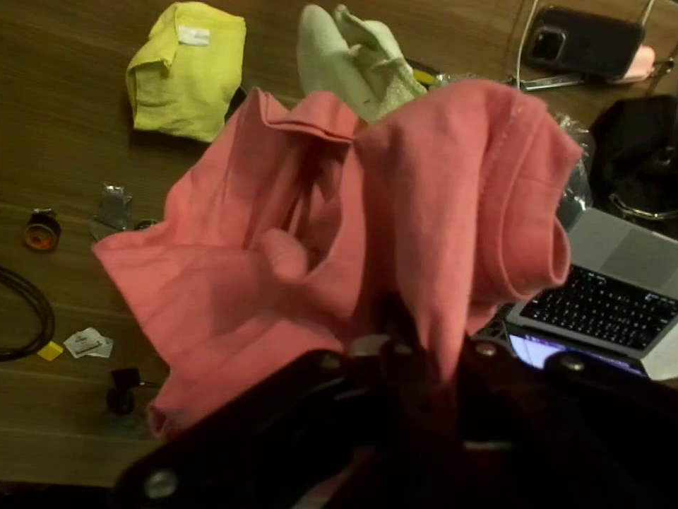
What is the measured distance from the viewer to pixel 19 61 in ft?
2.118

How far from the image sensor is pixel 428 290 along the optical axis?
0.439 ft

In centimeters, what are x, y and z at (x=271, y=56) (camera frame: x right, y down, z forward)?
(-9.1, -26.7, 69.9)

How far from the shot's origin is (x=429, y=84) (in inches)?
28.64

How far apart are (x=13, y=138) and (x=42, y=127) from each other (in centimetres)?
4.4

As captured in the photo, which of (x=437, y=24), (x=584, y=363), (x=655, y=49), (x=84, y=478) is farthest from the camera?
(x=84, y=478)

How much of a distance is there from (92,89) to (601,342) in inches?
34.94

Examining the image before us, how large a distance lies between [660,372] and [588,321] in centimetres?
22.6

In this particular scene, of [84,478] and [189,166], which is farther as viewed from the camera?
[84,478]

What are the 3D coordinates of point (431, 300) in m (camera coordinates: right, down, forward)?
(0.024, 0.012, 0.133)

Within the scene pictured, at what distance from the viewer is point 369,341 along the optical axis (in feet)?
0.496

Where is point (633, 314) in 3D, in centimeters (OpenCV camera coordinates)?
(48.6, 10.0, 87.4)

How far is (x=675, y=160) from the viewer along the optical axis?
2.637 feet

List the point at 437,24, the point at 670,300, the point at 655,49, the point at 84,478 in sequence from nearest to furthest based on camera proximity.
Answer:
the point at 437,24 < the point at 655,49 < the point at 670,300 < the point at 84,478

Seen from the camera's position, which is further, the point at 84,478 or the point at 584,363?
the point at 84,478

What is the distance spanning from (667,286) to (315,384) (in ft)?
2.967

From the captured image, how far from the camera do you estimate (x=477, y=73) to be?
761 mm

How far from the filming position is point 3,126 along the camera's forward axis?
2.244 feet

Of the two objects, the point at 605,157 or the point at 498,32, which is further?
the point at 605,157

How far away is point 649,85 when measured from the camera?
0.812 m

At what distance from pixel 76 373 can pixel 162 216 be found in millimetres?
376

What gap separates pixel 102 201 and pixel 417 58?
0.506 meters

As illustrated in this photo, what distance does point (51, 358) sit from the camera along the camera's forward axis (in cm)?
90.5
